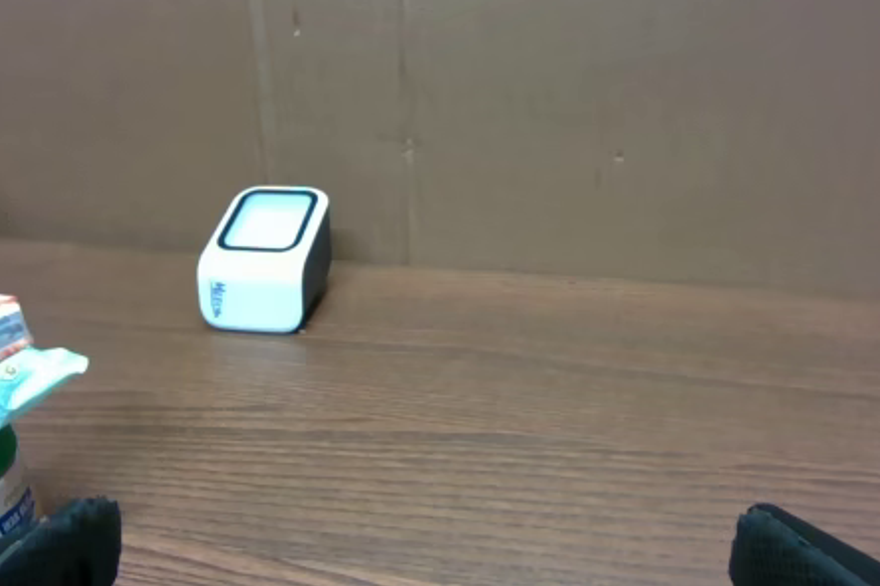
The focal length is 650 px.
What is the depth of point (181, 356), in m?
0.498
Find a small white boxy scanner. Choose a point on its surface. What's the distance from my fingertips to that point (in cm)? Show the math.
Where the fingertips would meet: at (425, 532), depth ≈ 9.5 cm
Small white boxy scanner: at (267, 253), depth ≈ 52.0 cm
Forward = object depth − fingertip depth = 52.0 − 9.5 = 42.5 cm
Right of the fingertips ≈ -12.9 cm
Down from the fingertips ≈ -6.9 cm
Straight-line distance = √(forward² + right² + down²) = √(42.5² + (-12.9)² + (-6.9)²) = 44.9 cm
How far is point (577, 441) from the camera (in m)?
0.396
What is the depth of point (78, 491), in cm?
36.4
